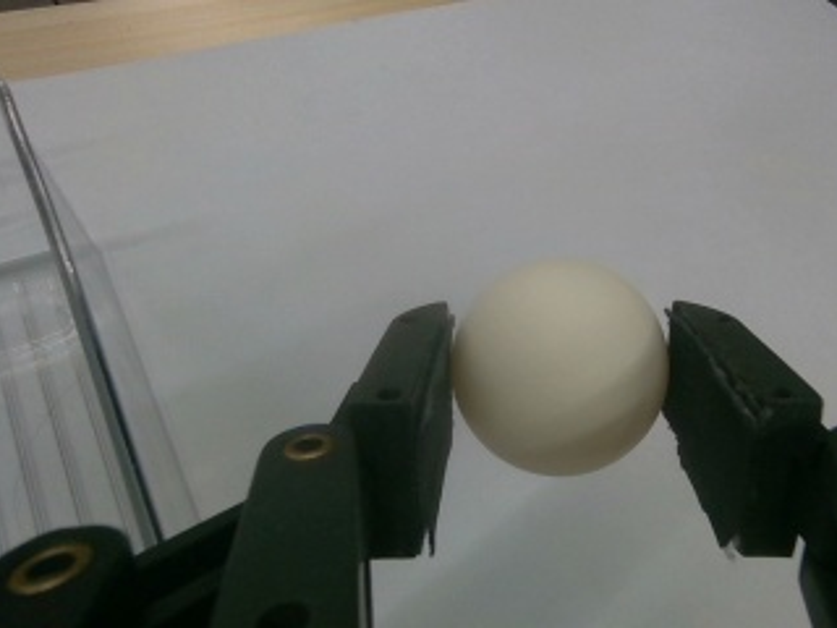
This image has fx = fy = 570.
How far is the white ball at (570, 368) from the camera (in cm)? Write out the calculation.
Real size ≈ 3.5 cm
Edges: (453, 368), (665, 368)
Apparent size = 665 - 453 = 212 px
Depth = focal length · real size / apparent size = 570 · 3.5 / 212 = 9.4 cm
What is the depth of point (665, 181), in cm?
31.0
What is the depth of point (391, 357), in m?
0.086
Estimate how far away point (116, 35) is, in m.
0.330
